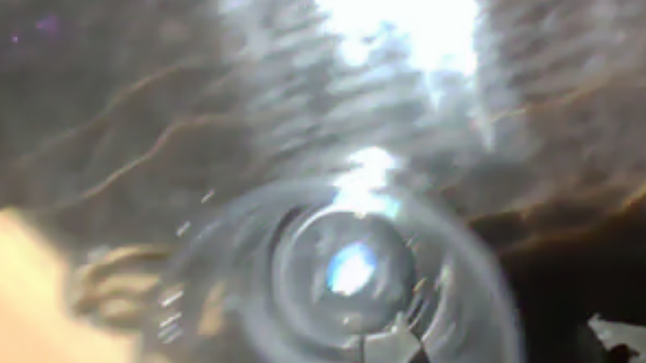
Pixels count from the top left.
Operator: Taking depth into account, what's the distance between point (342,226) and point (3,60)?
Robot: 13.1 cm
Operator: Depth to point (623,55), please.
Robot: 32.3 cm
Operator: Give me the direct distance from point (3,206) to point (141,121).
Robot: 5.6 cm
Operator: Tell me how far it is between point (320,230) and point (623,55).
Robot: 11.4 cm
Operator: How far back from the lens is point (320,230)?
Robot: 32.2 cm
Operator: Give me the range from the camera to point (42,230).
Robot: 34.2 cm
